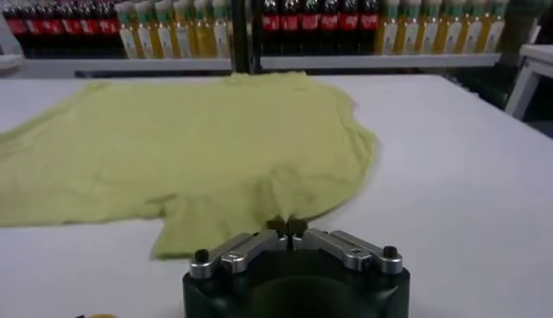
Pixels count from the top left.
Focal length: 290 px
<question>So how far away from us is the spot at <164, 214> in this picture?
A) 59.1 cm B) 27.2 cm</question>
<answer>B</answer>
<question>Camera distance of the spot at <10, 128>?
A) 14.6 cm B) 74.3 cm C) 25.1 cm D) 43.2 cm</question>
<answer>D</answer>
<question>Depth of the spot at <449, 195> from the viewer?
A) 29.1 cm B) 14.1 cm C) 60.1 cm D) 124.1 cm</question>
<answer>A</answer>
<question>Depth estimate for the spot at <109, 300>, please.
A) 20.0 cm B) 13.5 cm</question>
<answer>A</answer>
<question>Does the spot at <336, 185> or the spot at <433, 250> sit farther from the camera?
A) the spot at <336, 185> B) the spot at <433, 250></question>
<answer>A</answer>
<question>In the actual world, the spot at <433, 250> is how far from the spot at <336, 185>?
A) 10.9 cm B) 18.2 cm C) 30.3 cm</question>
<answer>A</answer>
